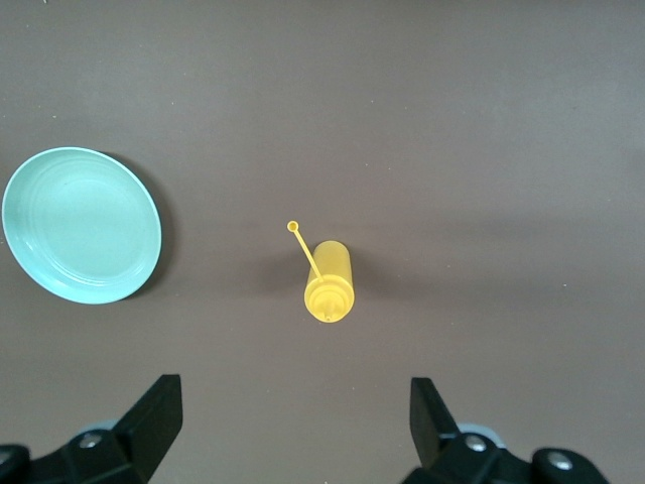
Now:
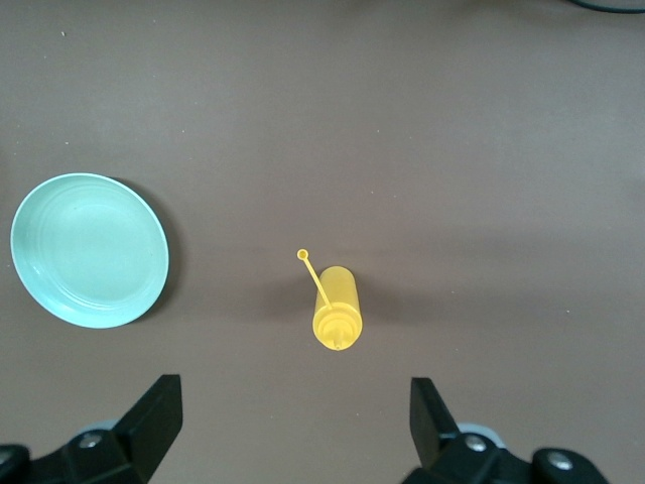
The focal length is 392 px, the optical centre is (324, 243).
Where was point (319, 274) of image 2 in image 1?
[313, 248]
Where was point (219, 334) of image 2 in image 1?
[213, 309]
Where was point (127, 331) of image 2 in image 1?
[121, 307]
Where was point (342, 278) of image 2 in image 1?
[335, 252]
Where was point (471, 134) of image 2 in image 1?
[467, 104]
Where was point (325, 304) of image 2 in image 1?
[316, 276]
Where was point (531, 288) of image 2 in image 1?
[528, 263]
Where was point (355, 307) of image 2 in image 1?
[347, 279]
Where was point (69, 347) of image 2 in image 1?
[65, 323]
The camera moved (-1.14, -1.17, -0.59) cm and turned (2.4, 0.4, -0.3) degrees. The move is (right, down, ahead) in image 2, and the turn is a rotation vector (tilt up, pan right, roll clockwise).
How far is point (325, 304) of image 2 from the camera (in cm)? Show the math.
Same point in image 1: (316, 276)
Lens distortion: small
Without the rotation = (316, 276) rotated by (-2.4, -0.4, 0.3) degrees = (313, 293)
Parallax in x = 313 - 325 = -12 px
Pixels from centre = 313 - 324 = -11 px
Depth = (focal length * move right - pixels from centre * move ahead) / parallax = (392 * (-1.14) - (-11) * (-0.59)) / (-12) = (-446.88 - 6.49) / (-12) = -453.37 / (-12) = 37.8 cm
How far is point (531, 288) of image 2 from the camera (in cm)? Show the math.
Same point in image 1: (528, 263)
Lens distortion: small
Without the rotation = (528, 263) rotated by (-2.4, -0.4, 0.3) degrees = (525, 280)
Parallax in y = 280 - 288 = -8 px, too small to triangulate
Depth: about 50.0 cm
